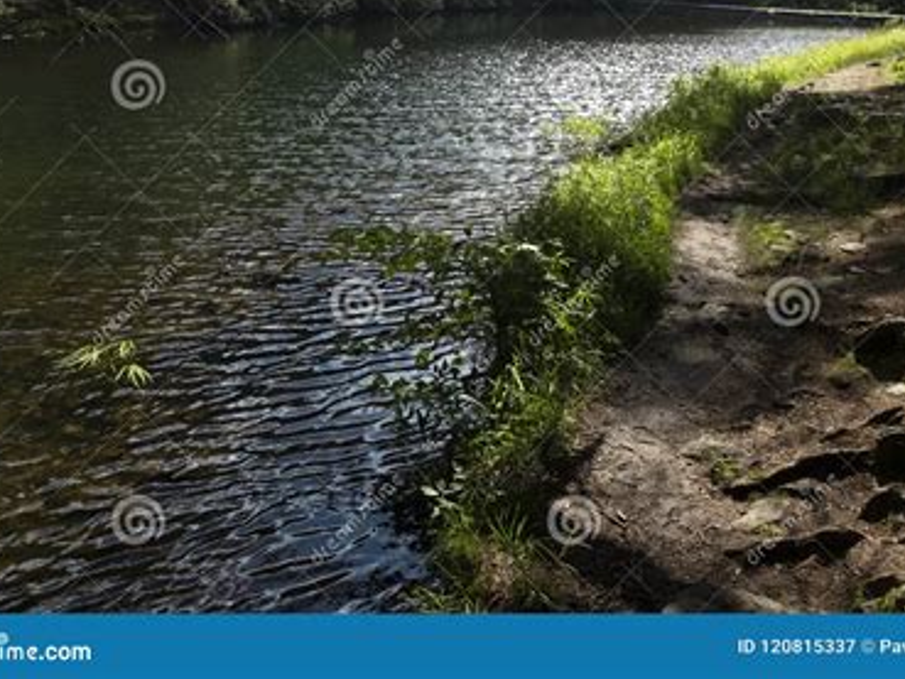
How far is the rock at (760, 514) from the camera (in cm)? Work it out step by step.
Opposite edges: (732, 523), (788, 504)
Real size ≈ 39.9 cm
Size in pixels = √((788 − 732)² + (523 − 504)²) = 59 px
Focal length ≈ 990 px
Depth = focal length × real size ÷ size in pixels = 990 × 39.9 ÷ 59 = 669.5 cm
